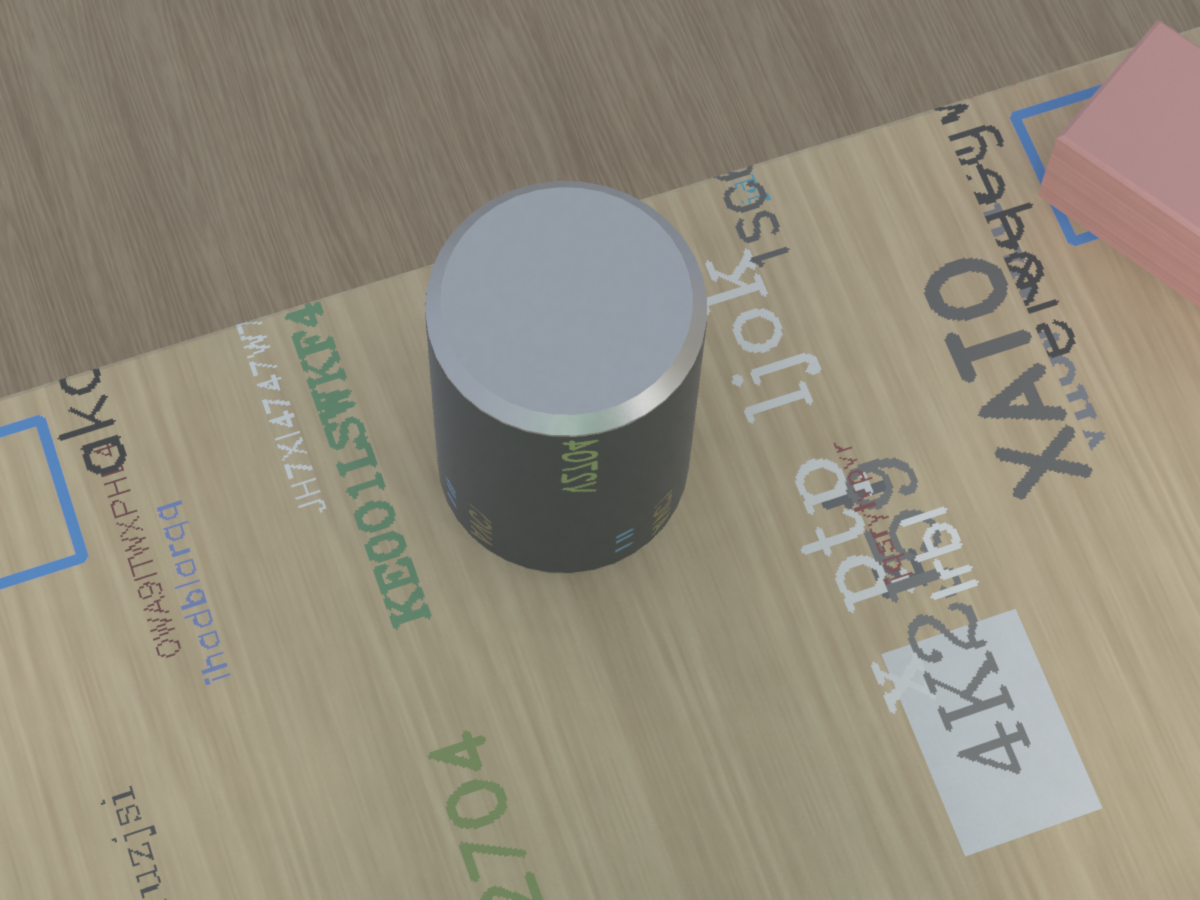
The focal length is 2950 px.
Prompt: Determine the additional camera distance of point (x=101, y=353) over the can at pixel (x=564, y=373). [centimeters] Return JSON.
Response: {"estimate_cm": 102.0}

Prompt: Estimate depth: point (x=1064, y=458). [centimeters] Return JSON.
Response: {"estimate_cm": 87.6}

Prompt: For this image, is point (x=445, y=404) less than 110 centimeters away from the camera? Return JSON.
Response: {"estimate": true}

Prompt: Looking at this photo, would you say point (x=585, y=397) is nearer to the camera than point (x=420, y=326)? Return JSON.
Response: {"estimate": true}

Prompt: Which would the camera see as farther away: point (x=499, y=365) or point (x=772, y=178)? Return JSON.
Response: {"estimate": "point (x=772, y=178)"}

